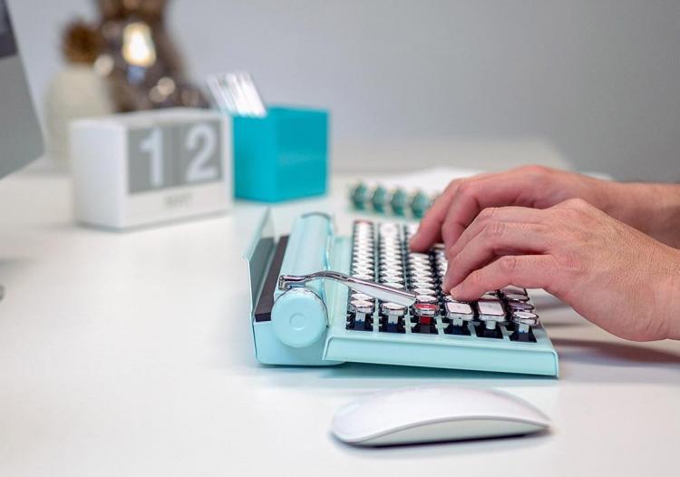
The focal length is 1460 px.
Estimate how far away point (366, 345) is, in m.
0.89
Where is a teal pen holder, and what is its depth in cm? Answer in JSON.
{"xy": [281, 154], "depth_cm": 140.3}
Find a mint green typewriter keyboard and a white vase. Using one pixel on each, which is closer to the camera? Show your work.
Mint green typewriter keyboard: pixel (372, 319), depth ≈ 91.4 cm
White vase: pixel (72, 105), depth ≈ 159.2 cm
Compare the depths: 91.4 < 159.2
Closer to the camera: mint green typewriter keyboard
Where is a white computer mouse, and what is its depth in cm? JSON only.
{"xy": [435, 415], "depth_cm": 80.1}
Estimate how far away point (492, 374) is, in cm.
90.4
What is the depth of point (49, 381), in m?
0.89
